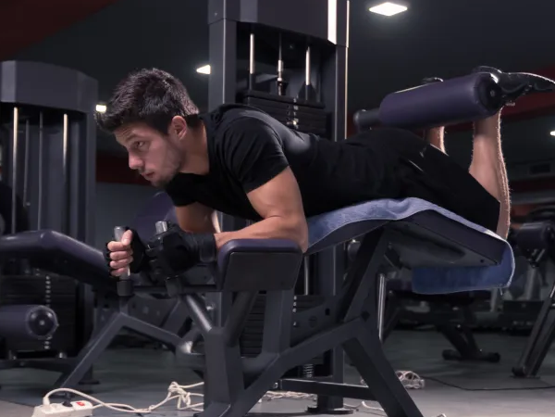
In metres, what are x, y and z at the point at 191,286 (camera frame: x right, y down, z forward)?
(-0.19, 0.17, 1.70)

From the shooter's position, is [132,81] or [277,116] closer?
[132,81]

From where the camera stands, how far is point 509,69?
8080 millimetres

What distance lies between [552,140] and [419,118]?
9713mm

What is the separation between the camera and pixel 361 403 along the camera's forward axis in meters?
2.77

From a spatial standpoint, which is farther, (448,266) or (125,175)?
(125,175)

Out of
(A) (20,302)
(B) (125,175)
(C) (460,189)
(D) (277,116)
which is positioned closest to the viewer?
(C) (460,189)

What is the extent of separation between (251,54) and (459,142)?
902cm

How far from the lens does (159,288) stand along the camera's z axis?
76.5 inches

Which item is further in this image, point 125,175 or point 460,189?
point 125,175

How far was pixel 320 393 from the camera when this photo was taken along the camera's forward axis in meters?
2.02

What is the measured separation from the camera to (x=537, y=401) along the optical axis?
2919 mm

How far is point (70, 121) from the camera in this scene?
12.3ft

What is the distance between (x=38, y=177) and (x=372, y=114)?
1905 mm

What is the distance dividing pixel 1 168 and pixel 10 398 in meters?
1.22

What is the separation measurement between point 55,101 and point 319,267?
160 cm

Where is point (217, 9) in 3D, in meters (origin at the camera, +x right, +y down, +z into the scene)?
(-0.18, -0.61, 2.43)

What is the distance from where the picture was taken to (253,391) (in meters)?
1.69

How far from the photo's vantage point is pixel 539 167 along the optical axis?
500 inches

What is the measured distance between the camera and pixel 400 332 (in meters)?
9.00

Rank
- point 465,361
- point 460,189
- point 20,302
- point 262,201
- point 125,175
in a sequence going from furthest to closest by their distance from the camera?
point 125,175, point 465,361, point 20,302, point 460,189, point 262,201

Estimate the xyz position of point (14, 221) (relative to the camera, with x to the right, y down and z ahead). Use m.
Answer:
(-1.17, 0.06, 3.53)

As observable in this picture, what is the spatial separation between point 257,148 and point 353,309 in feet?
1.58
